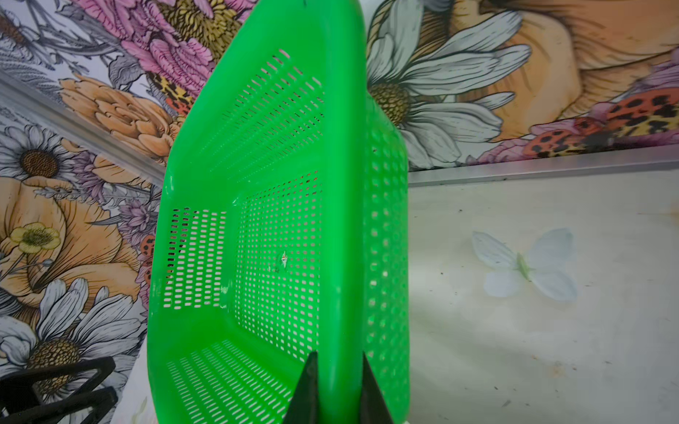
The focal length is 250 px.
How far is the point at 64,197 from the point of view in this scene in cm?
53.0

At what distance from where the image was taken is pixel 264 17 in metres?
0.13

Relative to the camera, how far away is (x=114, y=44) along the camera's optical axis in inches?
13.77

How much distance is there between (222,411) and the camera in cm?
18.5

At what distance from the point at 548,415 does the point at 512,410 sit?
0.03 metres

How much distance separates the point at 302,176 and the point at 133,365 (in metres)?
0.75

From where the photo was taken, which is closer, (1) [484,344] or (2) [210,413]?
(2) [210,413]

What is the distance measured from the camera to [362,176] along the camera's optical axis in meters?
0.07

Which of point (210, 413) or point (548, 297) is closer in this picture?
point (210, 413)

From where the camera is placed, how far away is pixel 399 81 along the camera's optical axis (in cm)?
30.4

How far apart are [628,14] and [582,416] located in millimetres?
334

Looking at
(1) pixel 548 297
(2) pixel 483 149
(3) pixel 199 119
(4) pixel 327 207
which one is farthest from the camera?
(2) pixel 483 149

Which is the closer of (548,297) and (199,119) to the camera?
(199,119)

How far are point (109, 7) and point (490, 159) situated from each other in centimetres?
54.0

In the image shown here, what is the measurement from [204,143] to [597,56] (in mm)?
381

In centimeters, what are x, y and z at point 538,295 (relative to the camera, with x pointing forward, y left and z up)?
(28.2, -23.0, -9.0)

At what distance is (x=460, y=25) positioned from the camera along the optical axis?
0.791 feet

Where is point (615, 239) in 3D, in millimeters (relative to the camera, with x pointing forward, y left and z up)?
(273, -304, -29)

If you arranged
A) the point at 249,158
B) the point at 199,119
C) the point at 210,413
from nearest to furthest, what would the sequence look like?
the point at 210,413 < the point at 199,119 < the point at 249,158

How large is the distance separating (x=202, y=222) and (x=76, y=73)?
1.219 ft

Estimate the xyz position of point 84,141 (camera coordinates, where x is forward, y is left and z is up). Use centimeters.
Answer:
(55.8, 57.8, 14.9)

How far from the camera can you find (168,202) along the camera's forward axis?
279 millimetres

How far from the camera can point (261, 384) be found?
0.677ft
